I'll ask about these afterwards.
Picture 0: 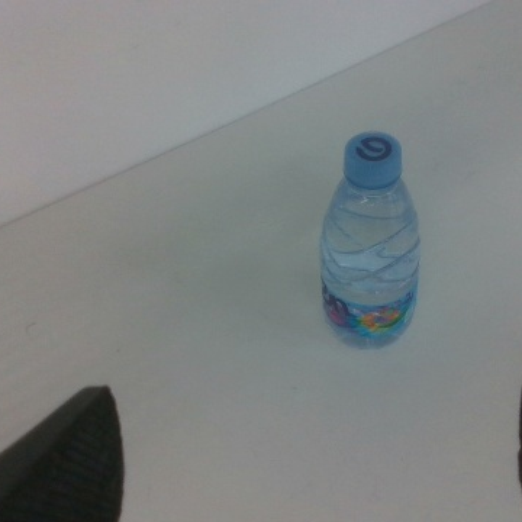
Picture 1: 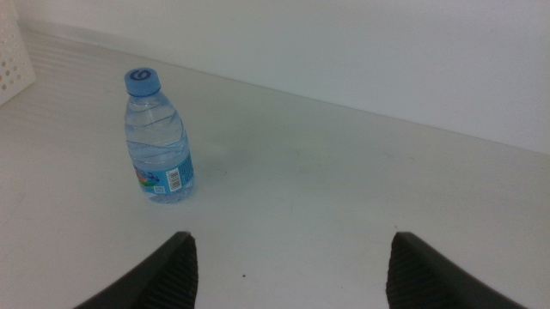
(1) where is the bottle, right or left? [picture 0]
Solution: Right.
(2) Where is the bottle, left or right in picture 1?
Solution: Left.
